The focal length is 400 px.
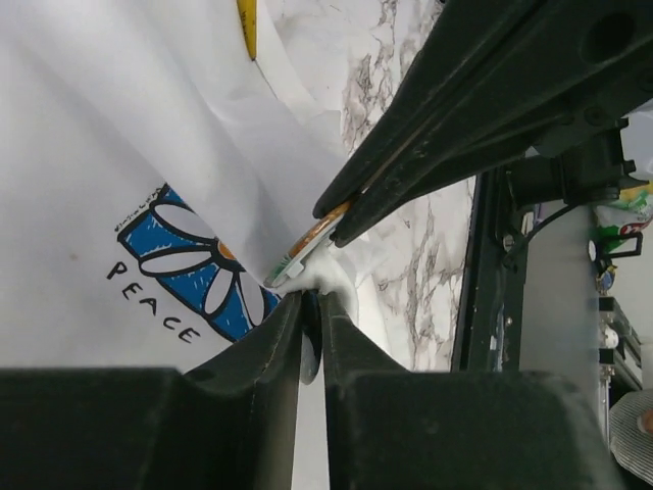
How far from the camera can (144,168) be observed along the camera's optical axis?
20.2 cm

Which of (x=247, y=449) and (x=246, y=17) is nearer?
(x=247, y=449)

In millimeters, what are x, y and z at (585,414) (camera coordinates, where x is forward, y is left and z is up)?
(32, -21, -13)

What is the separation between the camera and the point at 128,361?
186 mm

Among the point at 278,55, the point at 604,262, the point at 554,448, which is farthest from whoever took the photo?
the point at 604,262

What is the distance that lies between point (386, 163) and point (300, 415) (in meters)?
0.20

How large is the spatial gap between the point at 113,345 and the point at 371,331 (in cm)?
18.5

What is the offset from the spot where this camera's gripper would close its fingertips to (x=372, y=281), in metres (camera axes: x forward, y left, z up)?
(0.171, -0.041, -0.006)

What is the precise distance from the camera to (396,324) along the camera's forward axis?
33.6 cm

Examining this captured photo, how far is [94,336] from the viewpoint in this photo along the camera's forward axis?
0.18 m

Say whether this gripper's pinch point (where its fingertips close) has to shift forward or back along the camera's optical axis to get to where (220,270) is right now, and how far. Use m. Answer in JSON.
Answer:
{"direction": "forward", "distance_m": 0.076}

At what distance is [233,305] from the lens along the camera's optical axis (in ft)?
0.75

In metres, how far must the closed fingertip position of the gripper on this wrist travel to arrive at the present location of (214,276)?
0.09

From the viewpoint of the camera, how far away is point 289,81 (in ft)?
0.92

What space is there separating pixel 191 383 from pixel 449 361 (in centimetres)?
38.5

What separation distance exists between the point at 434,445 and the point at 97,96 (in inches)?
8.44

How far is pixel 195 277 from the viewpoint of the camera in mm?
215

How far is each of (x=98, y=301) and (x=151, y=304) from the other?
0.02 m

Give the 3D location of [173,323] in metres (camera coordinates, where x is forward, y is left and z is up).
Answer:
(0.203, 0.079, -0.037)

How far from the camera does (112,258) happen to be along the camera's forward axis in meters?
0.19

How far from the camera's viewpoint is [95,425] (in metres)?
0.03

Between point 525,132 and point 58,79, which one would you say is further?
point 58,79

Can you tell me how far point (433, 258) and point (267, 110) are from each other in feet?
0.71

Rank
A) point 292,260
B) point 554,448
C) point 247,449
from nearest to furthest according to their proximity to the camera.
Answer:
point 554,448, point 247,449, point 292,260

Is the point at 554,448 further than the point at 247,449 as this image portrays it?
No

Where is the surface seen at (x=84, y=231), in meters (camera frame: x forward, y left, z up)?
(0.179, 0.111, 0.008)

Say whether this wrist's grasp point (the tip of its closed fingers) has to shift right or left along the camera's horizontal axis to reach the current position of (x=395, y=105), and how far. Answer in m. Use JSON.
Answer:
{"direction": "right", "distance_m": 0.023}
